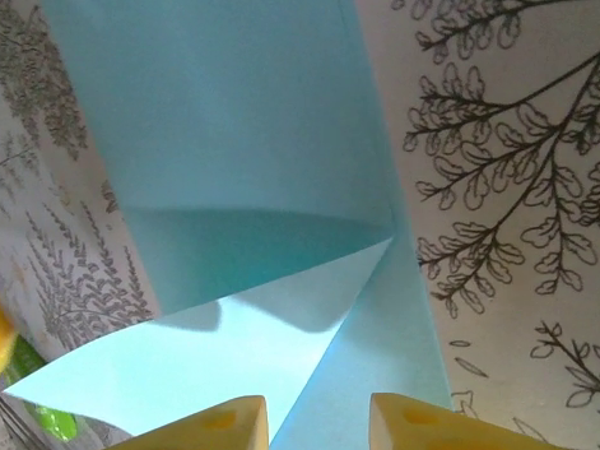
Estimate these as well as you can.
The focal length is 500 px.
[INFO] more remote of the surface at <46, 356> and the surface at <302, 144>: The surface at <46, 356>
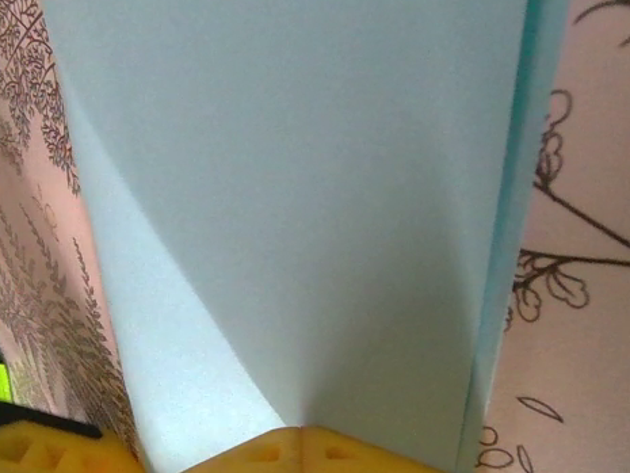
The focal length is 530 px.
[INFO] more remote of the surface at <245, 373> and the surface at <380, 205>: The surface at <245, 373>
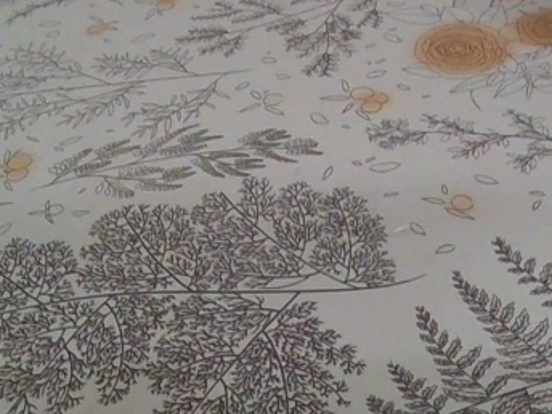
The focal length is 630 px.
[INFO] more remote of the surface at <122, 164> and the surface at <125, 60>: The surface at <125, 60>
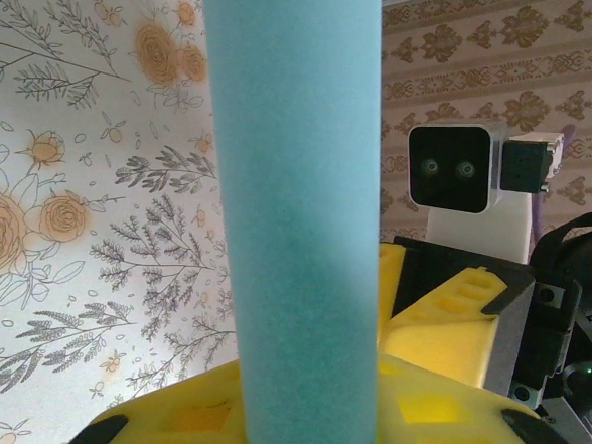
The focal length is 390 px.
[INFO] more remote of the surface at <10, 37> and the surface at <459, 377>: The surface at <10, 37>
